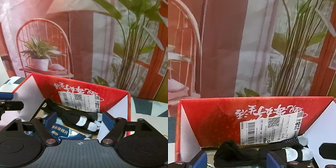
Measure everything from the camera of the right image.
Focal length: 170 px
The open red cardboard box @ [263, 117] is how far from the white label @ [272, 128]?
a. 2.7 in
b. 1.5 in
b. 1.5 in
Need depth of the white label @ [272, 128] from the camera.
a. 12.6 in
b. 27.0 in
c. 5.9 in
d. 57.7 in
a. 12.6 in
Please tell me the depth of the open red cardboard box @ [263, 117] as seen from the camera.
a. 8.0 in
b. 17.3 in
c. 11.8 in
c. 11.8 in
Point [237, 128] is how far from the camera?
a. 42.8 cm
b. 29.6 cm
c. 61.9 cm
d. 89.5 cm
b. 29.6 cm
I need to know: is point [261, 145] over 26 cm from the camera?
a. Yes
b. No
a. Yes
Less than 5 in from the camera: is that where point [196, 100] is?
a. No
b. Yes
a. No
